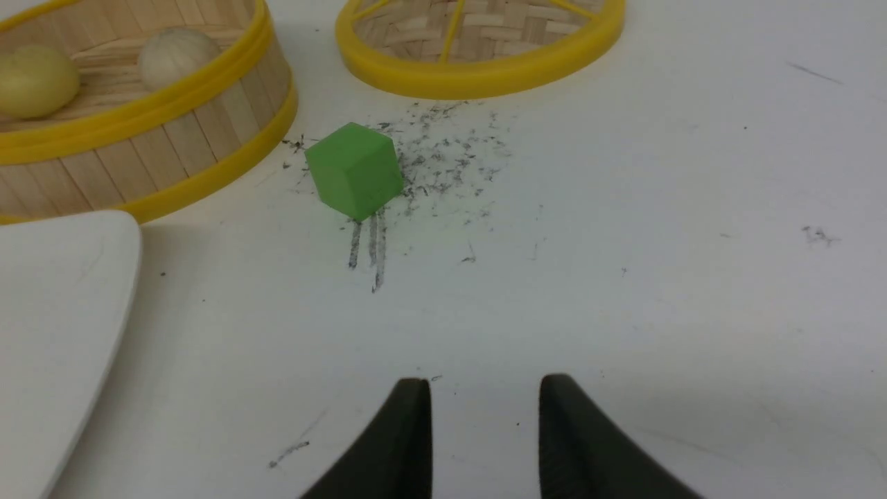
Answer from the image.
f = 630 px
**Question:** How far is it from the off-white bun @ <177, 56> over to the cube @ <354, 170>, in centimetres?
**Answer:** Estimated: 15 cm.

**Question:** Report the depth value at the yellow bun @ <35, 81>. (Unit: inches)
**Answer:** It's about 15 in away.

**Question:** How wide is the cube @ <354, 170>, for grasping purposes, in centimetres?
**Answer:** Roughly 5 cm.

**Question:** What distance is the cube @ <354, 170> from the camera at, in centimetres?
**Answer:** Estimated at 31 cm.

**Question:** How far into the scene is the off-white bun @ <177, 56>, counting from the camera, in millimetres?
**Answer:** Roughly 372 mm from the viewpoint.

